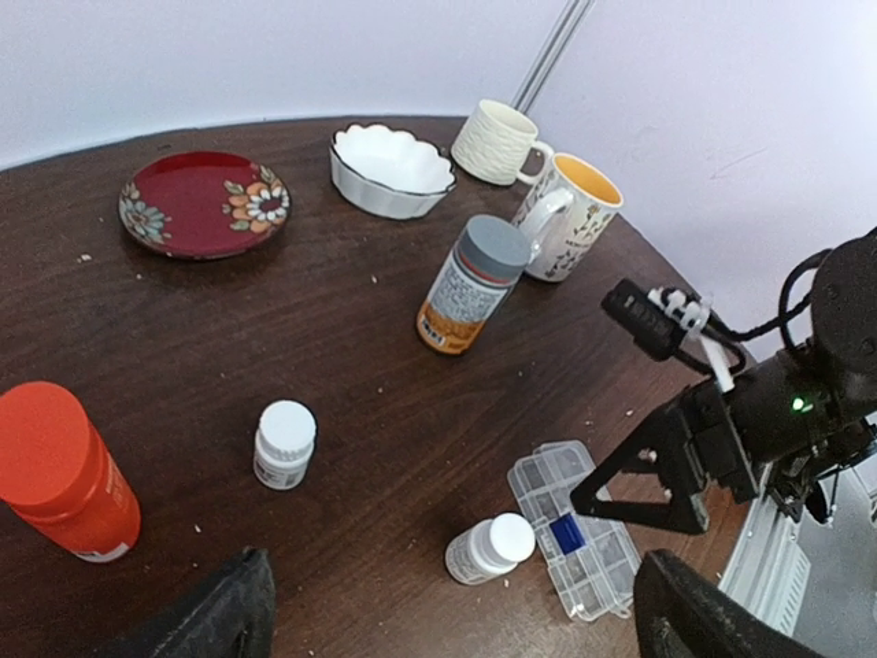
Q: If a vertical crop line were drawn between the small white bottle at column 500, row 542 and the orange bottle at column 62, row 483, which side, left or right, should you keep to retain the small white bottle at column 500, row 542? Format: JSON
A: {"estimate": "right"}
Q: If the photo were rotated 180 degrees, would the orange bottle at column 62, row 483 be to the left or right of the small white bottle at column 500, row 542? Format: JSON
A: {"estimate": "right"}
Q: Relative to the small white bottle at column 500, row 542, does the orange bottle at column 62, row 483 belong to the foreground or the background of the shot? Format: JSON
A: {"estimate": "the foreground"}
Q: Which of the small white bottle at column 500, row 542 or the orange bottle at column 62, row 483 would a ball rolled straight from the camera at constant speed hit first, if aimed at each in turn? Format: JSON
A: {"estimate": "the orange bottle"}
